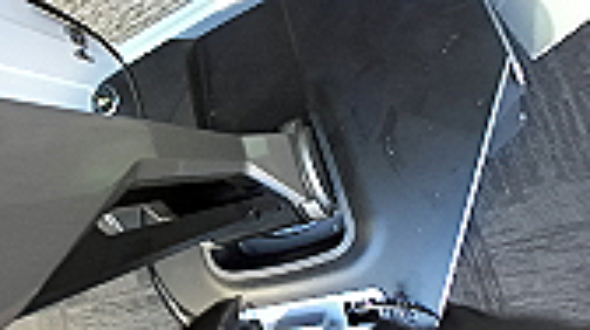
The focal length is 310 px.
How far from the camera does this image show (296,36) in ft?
1.445

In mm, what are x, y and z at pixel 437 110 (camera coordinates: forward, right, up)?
(360, 177, 67)

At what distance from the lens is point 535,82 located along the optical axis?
555mm

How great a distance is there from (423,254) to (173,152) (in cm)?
30.2

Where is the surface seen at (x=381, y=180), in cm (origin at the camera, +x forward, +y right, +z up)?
(37.5, 11.5, -1.6)

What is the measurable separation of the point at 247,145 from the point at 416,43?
10.25 inches

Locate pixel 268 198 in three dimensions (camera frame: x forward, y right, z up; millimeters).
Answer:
(282, -17, -28)

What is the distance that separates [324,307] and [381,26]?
1.200ft

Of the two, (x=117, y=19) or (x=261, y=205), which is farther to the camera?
(x=117, y=19)

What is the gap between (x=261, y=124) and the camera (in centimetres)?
47.1

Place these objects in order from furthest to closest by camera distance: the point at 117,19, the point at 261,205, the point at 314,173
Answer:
the point at 117,19 → the point at 314,173 → the point at 261,205

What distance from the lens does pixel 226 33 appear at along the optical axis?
539mm

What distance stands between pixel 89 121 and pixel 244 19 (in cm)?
46.1

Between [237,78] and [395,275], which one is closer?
[395,275]

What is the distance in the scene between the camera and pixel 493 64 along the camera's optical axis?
1.124ft

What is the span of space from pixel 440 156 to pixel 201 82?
39.1 centimetres

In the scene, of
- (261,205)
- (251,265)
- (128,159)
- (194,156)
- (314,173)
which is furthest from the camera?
(251,265)

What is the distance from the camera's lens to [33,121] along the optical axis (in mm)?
112

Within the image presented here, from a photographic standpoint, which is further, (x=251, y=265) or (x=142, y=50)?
(x=142, y=50)

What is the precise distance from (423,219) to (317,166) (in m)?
0.138

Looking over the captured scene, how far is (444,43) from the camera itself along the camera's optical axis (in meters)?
0.364

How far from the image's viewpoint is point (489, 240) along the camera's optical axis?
0.584 metres

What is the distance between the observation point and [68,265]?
4.65 inches
